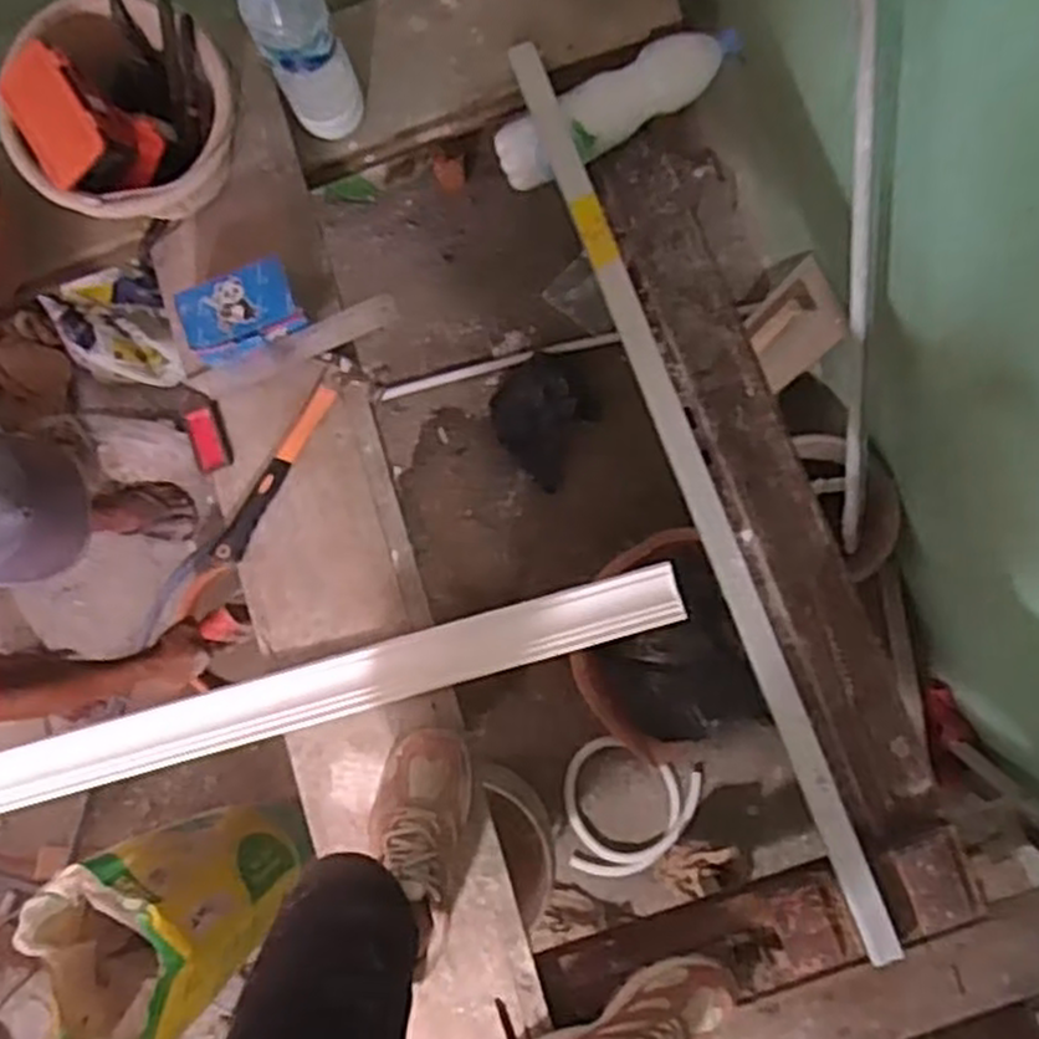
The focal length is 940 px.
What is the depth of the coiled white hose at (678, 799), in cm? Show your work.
Endpoints: (609, 736), (609, 878)
Actual span ~ 28.5 cm
Span in pixels = 878 - 736 = 142 px
Depth = focal length * actual span / span in pixels = 940 * 28.5 / 142 = 188.7 cm
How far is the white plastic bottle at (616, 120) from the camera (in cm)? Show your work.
Endpoints: (501, 169), (736, 36)
Actual span ~ 35.3 cm
Span in pixels = sqrt((736 - 501)**2 + (169 - 36)**2) = 270 px
Depth = focal length * actual span / span in pixels = 940 * 35.3 / 270 = 122.9 cm
